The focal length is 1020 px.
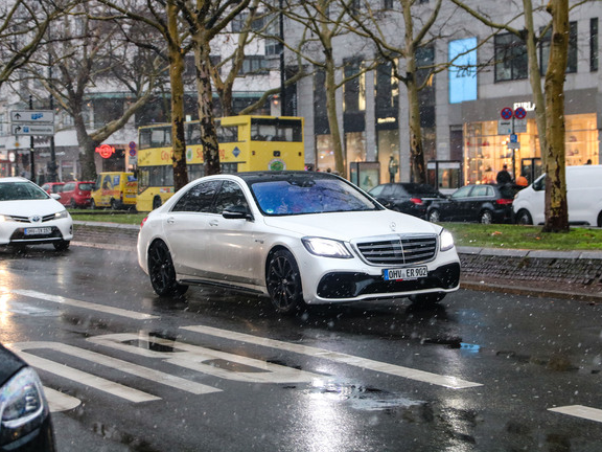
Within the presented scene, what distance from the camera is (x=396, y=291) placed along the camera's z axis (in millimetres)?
10453

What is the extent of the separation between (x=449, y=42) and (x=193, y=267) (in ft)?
128

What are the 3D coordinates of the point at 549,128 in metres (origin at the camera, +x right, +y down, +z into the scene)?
(4.20, -1.65, 17.29)

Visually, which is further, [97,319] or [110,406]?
[97,319]

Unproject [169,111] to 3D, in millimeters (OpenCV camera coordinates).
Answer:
(-7766, -6777, 60753)

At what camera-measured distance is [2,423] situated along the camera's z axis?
3.53 meters

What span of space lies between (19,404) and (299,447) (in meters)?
1.99

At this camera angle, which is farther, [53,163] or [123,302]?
[53,163]

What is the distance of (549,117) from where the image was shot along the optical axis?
56.4ft

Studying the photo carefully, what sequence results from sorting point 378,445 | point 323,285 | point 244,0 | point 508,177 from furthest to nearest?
point 508,177
point 244,0
point 323,285
point 378,445

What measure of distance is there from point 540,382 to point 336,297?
352 cm

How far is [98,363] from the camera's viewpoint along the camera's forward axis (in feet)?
26.0

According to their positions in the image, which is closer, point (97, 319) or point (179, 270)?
point (97, 319)

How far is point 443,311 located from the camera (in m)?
11.2

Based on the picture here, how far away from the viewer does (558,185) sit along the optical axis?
17200 millimetres

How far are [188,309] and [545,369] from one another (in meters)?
5.25

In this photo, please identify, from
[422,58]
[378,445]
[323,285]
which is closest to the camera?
[378,445]

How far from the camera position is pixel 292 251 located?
10556mm

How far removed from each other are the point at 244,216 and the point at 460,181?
3539 cm

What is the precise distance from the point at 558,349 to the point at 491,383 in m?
1.65

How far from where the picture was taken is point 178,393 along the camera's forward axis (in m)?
6.74

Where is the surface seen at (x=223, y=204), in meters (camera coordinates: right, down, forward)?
(-0.92, -0.25, 12.18)

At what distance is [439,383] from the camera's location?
22.9ft
